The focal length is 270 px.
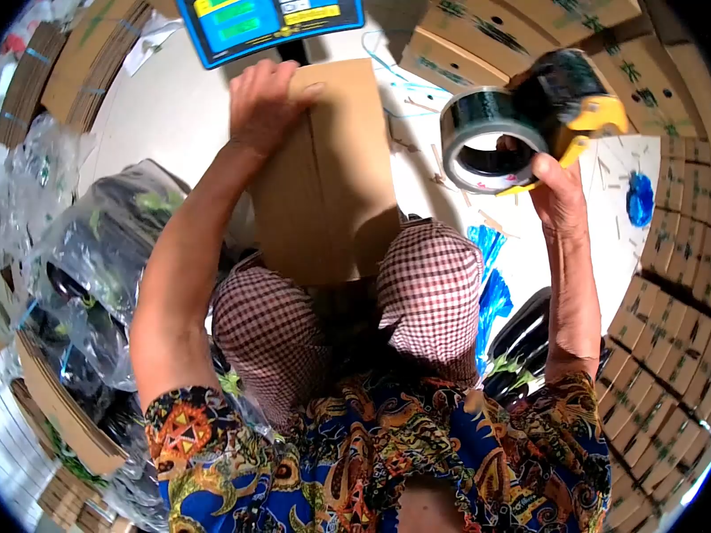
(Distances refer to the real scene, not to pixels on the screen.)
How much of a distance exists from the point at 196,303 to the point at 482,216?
0.660 meters

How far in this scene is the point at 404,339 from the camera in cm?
27.7

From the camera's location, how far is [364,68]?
28.4 centimetres

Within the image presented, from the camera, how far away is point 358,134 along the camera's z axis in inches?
11.99

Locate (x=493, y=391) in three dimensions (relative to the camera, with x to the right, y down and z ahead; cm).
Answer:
(44.0, 39.4, 71.6)

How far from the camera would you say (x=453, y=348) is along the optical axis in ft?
0.898

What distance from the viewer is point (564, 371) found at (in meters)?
0.249

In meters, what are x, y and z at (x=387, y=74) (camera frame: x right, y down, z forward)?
(0.083, -0.474, 0.549)

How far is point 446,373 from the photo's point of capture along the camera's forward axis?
0.312 metres

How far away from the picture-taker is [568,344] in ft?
0.851

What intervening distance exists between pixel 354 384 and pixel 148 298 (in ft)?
0.848

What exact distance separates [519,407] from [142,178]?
31.08 inches

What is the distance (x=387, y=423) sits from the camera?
24.5 cm

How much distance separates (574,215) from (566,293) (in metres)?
0.109

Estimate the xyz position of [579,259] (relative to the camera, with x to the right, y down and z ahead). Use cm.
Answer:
(23.9, -0.9, 21.7)

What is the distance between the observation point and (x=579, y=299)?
233 millimetres
